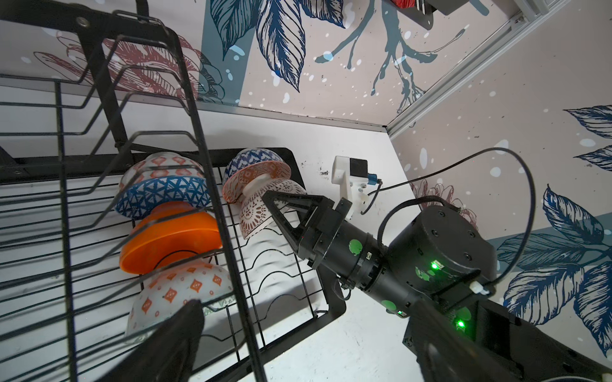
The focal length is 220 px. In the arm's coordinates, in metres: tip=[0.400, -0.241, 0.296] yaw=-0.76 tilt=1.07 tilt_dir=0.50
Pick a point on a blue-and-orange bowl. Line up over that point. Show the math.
Blue-and-orange bowl: at (255, 174)
Where the gripper would land: (206, 316)
Offset right in the image ≈ 0.020 m
Offset up in the image ≈ 0.178 m
Image right, in the arm's axes = (cos(yaw), sin(yaw)) = (cos(-0.76), sin(-0.76)) = (0.725, -0.689)
Image up, in the arm's axes = (-sin(yaw), cos(yaw)) = (0.689, 0.725)
Move = offset right · image right + offset up · image up = 0.020 · (0.725, -0.689) + 0.178 · (0.689, 0.725) = (0.137, 0.115) m
Goal = tip + move = (0.400, -0.241) + (0.137, 0.115) = (0.537, -0.126) m
Distance to move = √(0.137² + 0.115²) = 0.179 m
Already lined up (within 0.02 m)? 0.179 ≥ 0.02, so no
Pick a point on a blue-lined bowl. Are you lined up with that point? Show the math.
Blue-lined bowl: at (161, 190)
Where the gripper would land: (206, 316)
Offset right in the image ≈ -0.090 m
Offset up in the image ≈ 0.122 m
Image right, in the arm's axes = (cos(yaw), sin(yaw)) = (cos(-0.76), sin(-0.76)) = (0.725, -0.689)
Image up, in the arm's axes = (-sin(yaw), cos(yaw)) = (0.689, 0.725)
Move = offset right · image right + offset up · image up = -0.090 · (0.725, -0.689) + 0.122 · (0.689, 0.725) = (0.019, 0.150) m
Goal = tip + move = (0.400, -0.241) + (0.019, 0.150) = (0.419, -0.091) m
Distance to move = √(0.019² + 0.150²) = 0.151 m
Lined up (within 0.02 m)? 0.151 ≥ 0.02, so no
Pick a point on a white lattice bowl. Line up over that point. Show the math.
White lattice bowl: at (262, 215)
Where the gripper would land: (206, 316)
Offset right in the image ≈ 0.028 m
Offset up in the image ≈ 0.105 m
Image right, in the arm's axes = (cos(yaw), sin(yaw)) = (cos(-0.76), sin(-0.76)) = (0.725, -0.689)
Image up, in the arm's axes = (-sin(yaw), cos(yaw)) = (0.689, 0.725)
Move = offset right · image right + offset up · image up = 0.028 · (0.725, -0.689) + 0.105 · (0.689, 0.725) = (0.093, 0.057) m
Goal = tip + move = (0.400, -0.241) + (0.093, 0.057) = (0.493, -0.184) m
Distance to move = √(0.093² + 0.057²) = 0.109 m
Already lined up (within 0.02 m)? 0.109 ≥ 0.02, so no
